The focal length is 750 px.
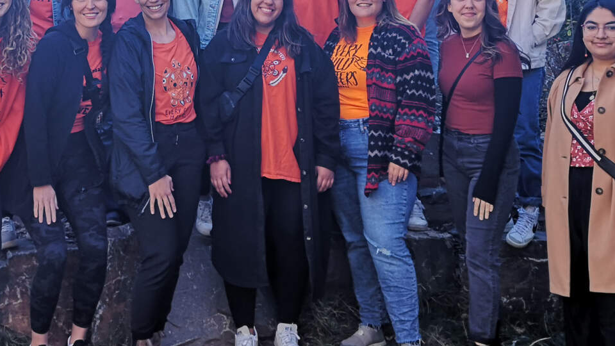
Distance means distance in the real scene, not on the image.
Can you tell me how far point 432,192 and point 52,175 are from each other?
9.35 ft

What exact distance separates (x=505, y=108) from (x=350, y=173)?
861 mm

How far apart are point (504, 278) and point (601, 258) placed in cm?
128

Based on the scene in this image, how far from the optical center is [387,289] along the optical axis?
13.2 ft

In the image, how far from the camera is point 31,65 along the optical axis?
3594 millimetres

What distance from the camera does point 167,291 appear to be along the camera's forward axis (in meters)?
3.79

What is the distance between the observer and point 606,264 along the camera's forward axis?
11.0 feet

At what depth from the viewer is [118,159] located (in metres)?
3.74

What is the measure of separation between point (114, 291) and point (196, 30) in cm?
158

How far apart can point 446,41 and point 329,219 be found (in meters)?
1.14

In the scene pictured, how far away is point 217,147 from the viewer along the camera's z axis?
153 inches

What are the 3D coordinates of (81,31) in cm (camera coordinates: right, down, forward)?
(-117, -73, 376)

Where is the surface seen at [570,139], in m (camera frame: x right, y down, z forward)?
(1.15, -0.16, 3.49)

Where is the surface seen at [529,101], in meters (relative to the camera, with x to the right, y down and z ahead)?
(1.32, -0.44, 4.70)

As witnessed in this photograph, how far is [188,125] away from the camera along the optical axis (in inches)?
151

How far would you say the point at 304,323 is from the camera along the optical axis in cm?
450

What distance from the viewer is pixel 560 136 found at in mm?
3532

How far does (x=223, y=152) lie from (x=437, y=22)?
1335 mm
